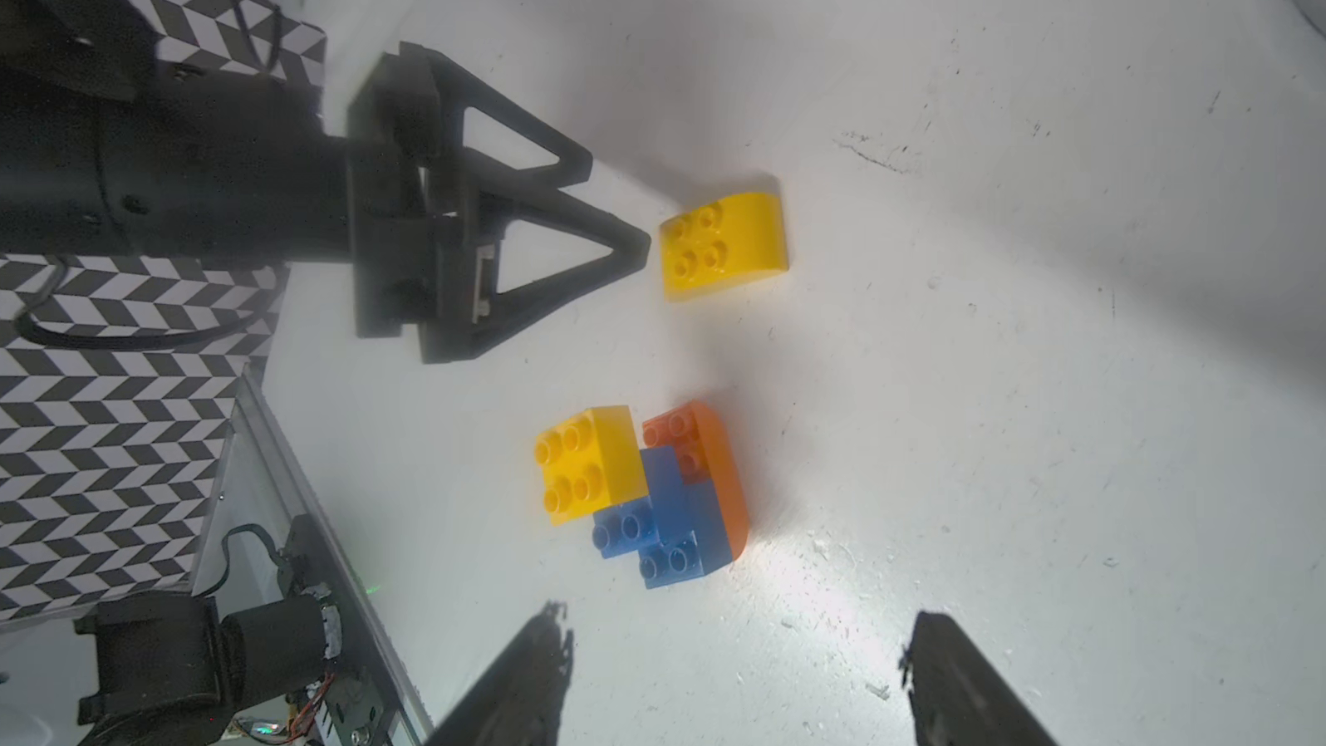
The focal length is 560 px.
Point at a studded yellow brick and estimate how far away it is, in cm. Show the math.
Location: (724, 244)
Edges: (662, 259), (783, 227)
Size in pixels = √((783 - 662)² + (259 - 227)²) = 125 px
Actual size ≈ 5.1 cm
Distance from the camera = focal length · actual size / size in pixels = 560 · 5.1 / 125 = 22.8 cm
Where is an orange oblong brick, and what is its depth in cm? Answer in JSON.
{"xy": [690, 428], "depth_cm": 22.8}
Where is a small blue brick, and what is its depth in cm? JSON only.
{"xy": [624, 524], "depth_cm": 20.0}
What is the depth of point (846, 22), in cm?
21.7
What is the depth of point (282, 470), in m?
0.506
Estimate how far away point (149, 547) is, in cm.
60.4
